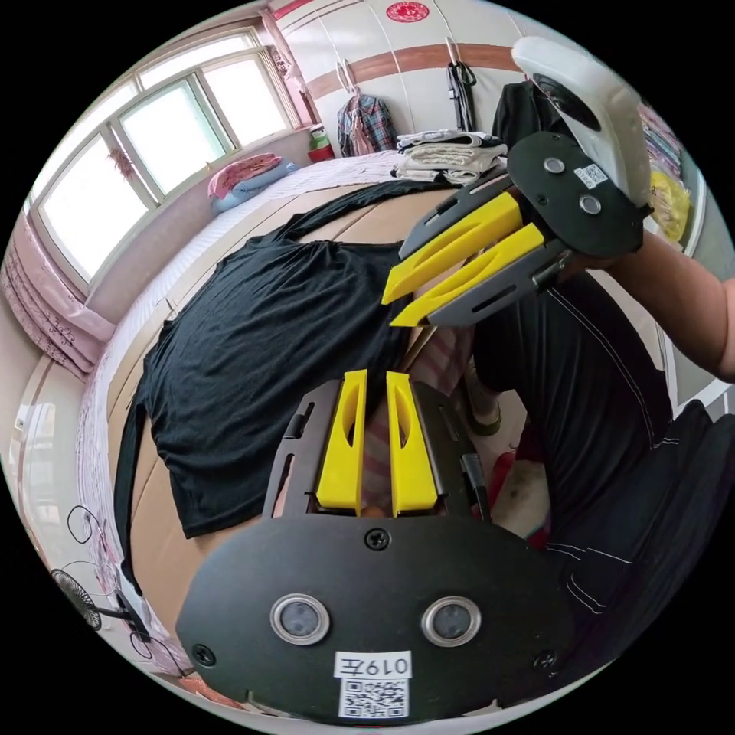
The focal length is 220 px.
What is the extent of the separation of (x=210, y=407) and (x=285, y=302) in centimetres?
25.6

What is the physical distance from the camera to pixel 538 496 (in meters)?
0.357

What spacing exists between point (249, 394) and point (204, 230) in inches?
90.80

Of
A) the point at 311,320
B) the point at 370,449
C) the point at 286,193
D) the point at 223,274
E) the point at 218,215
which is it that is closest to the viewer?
the point at 370,449

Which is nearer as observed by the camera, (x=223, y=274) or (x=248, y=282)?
(x=248, y=282)

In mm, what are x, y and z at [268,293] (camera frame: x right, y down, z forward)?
(-232, -179, 441)

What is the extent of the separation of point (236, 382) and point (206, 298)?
0.447m

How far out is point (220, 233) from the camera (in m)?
1.104

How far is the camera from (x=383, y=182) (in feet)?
2.042

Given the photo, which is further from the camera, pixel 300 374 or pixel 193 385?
pixel 193 385

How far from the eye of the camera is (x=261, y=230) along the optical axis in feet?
2.461

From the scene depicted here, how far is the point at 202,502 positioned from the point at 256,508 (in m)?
0.126

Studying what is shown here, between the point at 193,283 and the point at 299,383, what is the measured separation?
35.37 inches

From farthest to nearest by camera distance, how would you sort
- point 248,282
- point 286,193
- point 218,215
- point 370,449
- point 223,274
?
point 218,215 → point 286,193 → point 223,274 → point 248,282 → point 370,449

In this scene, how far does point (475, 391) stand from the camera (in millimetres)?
837

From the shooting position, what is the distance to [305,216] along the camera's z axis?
0.631m

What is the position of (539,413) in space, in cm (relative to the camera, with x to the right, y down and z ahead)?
(32.4, 7.8, 33.5)

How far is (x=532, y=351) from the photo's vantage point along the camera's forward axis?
0.312 meters

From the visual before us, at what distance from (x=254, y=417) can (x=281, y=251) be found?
47.1 centimetres

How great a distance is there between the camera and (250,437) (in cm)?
29.0

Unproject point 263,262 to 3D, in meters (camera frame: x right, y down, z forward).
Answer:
(-0.307, -0.315, 0.531)

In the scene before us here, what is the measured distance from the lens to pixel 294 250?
1.578 ft

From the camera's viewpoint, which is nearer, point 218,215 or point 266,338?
point 266,338
